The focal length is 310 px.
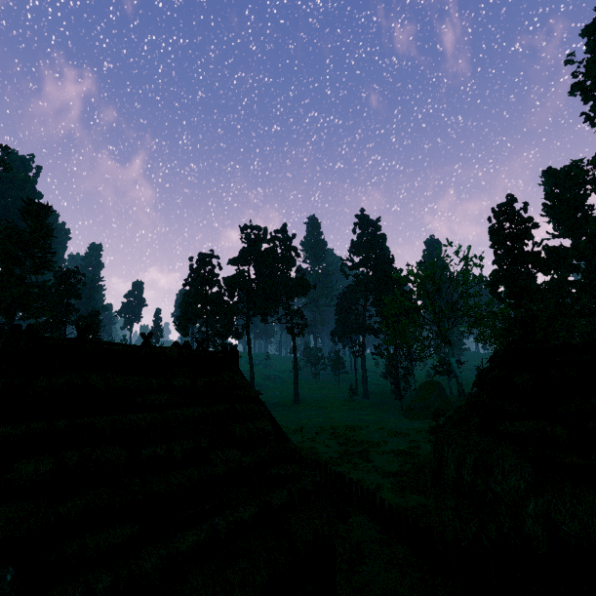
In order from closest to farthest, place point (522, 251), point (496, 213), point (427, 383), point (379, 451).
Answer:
point (379, 451), point (522, 251), point (496, 213), point (427, 383)

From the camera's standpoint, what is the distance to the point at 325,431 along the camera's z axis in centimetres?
3411

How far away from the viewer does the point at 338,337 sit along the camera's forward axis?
71.7m

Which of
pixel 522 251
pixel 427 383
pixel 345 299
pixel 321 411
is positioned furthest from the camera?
pixel 345 299

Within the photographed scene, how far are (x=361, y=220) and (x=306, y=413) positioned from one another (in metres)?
44.2

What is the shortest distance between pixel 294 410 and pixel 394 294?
31340mm

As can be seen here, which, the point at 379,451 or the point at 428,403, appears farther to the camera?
the point at 428,403

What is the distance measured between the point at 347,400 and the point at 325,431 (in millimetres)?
30967

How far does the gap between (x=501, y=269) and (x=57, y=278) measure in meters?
71.4

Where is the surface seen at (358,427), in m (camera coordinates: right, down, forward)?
(6.92, 14.78, 35.66)

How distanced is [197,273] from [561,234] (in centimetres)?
6670

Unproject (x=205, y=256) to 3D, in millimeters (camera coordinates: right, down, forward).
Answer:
(-17981, -8154, 60699)

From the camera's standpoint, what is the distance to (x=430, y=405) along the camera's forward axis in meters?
42.0

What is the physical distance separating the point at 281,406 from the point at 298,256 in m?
30.0

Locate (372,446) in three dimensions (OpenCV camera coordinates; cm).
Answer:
(650, 1297, 2738)

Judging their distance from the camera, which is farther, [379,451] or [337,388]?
[337,388]

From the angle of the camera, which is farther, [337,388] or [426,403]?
[337,388]

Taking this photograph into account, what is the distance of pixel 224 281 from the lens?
183 ft

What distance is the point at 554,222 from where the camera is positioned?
6074cm

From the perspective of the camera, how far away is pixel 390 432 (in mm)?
33245

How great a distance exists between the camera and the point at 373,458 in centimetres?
2281

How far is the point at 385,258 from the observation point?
217 feet

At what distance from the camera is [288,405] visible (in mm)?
59382
